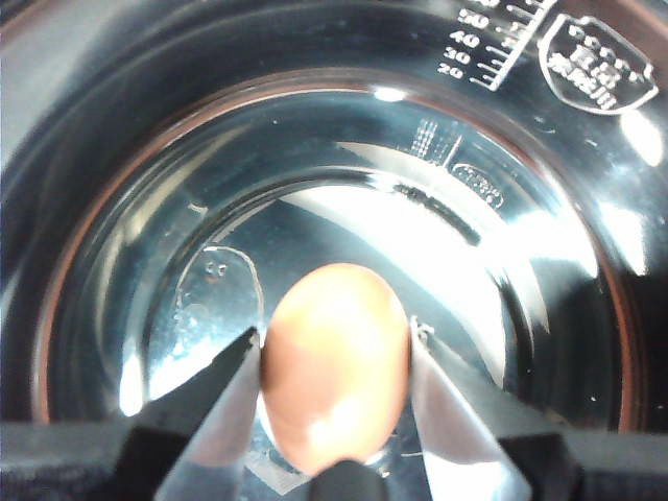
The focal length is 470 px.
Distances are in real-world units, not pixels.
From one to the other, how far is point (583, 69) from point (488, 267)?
3.48 inches

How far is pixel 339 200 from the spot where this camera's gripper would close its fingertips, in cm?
6.4

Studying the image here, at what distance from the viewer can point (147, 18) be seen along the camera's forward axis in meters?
0.110

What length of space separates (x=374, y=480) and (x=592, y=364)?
4.62 inches

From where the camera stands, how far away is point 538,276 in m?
0.164

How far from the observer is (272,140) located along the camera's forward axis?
160 millimetres

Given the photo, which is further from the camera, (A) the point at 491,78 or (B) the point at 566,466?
(A) the point at 491,78

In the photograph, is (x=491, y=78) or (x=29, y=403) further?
(x=29, y=403)

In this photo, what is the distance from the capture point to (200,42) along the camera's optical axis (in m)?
0.121

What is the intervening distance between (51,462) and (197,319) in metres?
0.129

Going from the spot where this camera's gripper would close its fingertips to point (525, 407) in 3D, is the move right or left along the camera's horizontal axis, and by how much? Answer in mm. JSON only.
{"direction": "right", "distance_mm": 35}

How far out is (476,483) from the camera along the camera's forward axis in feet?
0.237

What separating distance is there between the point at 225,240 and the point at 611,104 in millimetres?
132

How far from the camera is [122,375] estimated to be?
0.553 ft

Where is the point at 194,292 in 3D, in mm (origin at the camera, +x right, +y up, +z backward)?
(-56, -17, -180)

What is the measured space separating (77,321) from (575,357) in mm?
167

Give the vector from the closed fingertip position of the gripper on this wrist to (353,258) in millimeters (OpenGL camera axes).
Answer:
(4, 22, -48)

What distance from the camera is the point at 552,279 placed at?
16.1cm

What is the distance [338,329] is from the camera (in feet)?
0.356

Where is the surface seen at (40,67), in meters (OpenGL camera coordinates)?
(-0.066, 0.040, -0.103)

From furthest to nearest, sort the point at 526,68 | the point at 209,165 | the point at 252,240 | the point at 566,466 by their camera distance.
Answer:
1. the point at 252,240
2. the point at 209,165
3. the point at 526,68
4. the point at 566,466

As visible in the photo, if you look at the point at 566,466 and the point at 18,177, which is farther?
the point at 18,177

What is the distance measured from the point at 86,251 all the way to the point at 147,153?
3.9 cm

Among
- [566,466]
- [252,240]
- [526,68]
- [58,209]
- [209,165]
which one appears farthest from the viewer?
[252,240]

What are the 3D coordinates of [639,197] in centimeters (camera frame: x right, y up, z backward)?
(7.7, 1.3, -12.3)

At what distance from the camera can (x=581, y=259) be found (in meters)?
0.150

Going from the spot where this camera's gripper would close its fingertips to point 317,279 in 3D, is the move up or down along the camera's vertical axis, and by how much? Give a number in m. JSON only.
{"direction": "up", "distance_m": 0.018}
